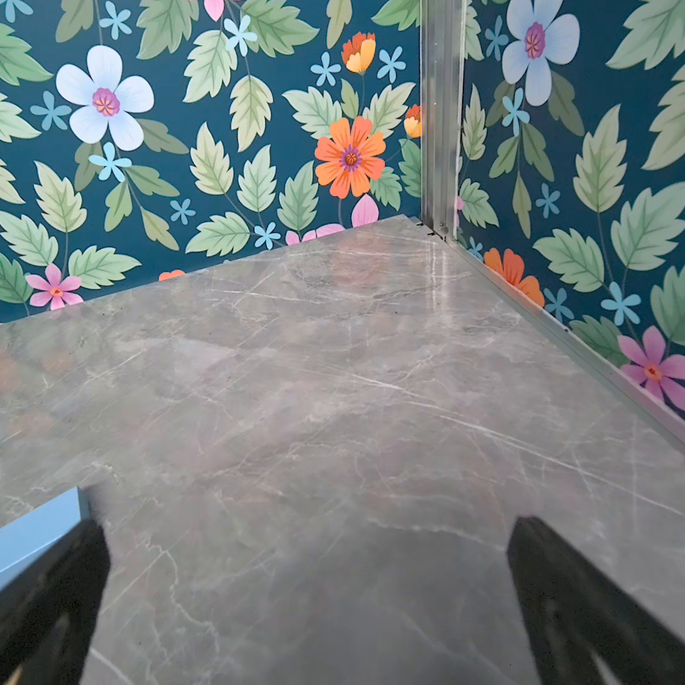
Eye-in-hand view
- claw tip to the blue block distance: 21.6 centimeters
